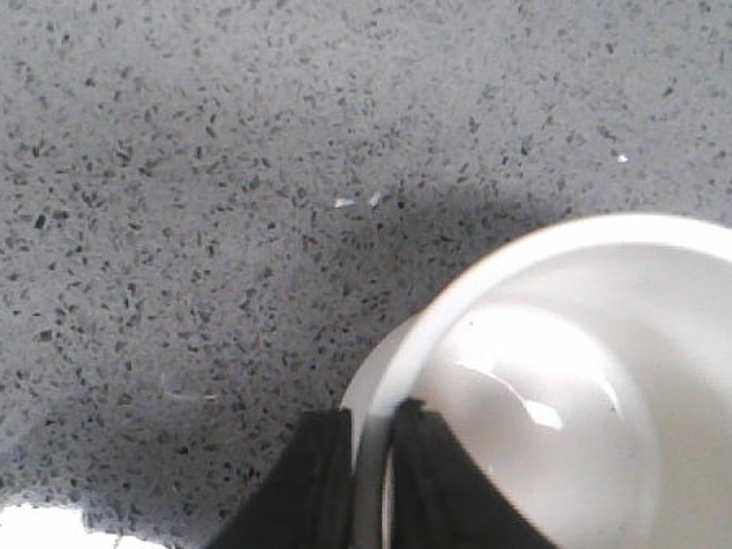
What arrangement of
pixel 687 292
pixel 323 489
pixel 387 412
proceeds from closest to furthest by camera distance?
pixel 323 489, pixel 387 412, pixel 687 292

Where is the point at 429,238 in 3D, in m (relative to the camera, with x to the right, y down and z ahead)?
(0.017, -0.009, 0.208)

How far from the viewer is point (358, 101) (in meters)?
0.211

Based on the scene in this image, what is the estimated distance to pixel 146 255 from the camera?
0.199 meters

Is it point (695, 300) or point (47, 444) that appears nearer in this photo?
point (695, 300)

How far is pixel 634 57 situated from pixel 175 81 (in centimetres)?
12.5

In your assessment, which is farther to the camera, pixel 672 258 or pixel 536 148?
pixel 536 148

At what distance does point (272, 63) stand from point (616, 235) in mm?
114

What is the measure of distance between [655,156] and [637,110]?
14 mm

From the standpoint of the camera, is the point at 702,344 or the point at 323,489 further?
the point at 702,344

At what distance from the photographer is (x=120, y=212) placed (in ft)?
0.654

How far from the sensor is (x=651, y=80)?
22.3 centimetres

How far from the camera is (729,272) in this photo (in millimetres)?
135

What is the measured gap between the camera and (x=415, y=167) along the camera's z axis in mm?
211

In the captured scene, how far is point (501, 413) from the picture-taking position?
19.5cm

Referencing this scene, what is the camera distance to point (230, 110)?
0.207 meters

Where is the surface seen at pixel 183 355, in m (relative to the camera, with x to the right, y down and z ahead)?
(-0.045, 0.020, 0.197)

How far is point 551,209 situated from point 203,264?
93mm

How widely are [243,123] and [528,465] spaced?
0.112 m

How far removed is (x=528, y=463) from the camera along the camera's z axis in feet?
0.636

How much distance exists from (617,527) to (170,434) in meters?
0.109

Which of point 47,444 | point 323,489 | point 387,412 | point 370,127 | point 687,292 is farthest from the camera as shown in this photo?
point 370,127

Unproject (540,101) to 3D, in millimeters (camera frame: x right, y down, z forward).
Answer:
(48, -47, 218)
